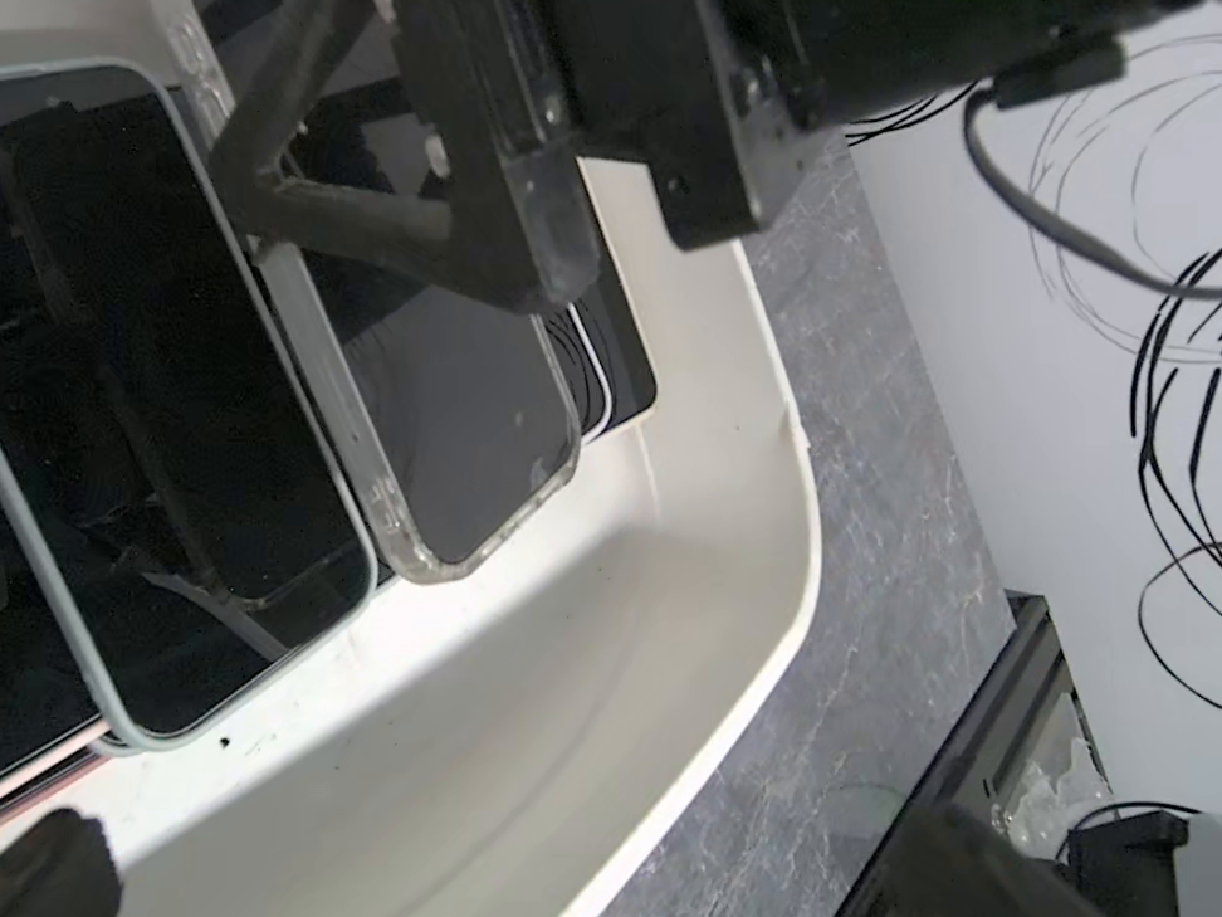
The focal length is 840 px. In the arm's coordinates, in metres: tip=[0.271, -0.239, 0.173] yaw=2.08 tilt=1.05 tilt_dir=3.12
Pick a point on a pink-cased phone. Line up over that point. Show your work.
Pink-cased phone: pixel (59, 760)
Going straight down, the gripper lands at: (76, 776)
Gap right in the picture ≈ -0.011 m
Gap up in the picture ≈ 0.004 m
Picture right, in the arm's axes = (cos(yaw), sin(yaw)) = (cos(2.08), sin(2.08)) = (-0.487, 0.873)
Picture up, in the arm's axes = (-sin(yaw), cos(yaw)) = (-0.873, -0.487)
Move = gap right * picture right + gap up * picture up = -0.011 * (-0.487, 0.873) + 0.004 * (-0.873, -0.487) = (0.002, -0.012) m
Target = tip + move = (0.271, -0.239) + (0.002, -0.012) = (0.273, -0.251) m
Length of the move = sqrt(0.002^2 + (-0.012)^2) = 0.012 m
Lined up before the move (within 0.02 m)? 0.012 < 0.02, so yes
